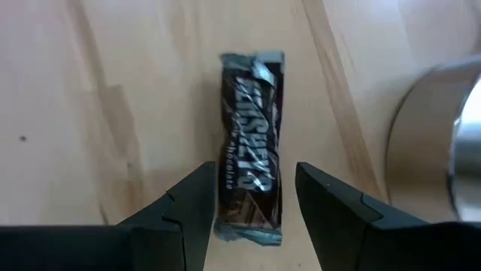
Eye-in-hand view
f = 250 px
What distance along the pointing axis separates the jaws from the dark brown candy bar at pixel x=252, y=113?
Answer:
~0.2 inches
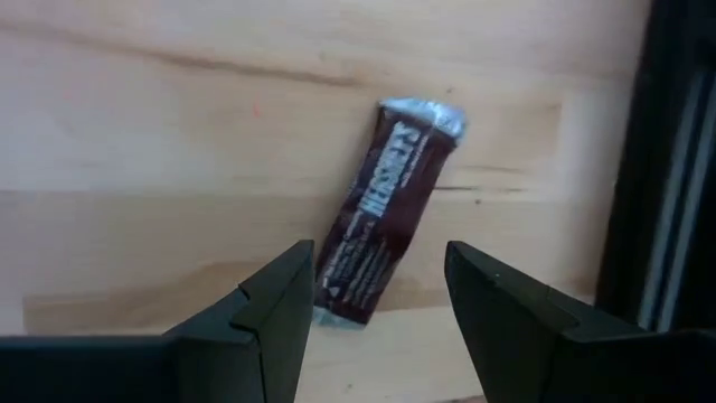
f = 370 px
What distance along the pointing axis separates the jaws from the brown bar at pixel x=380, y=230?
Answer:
~0.8 inches
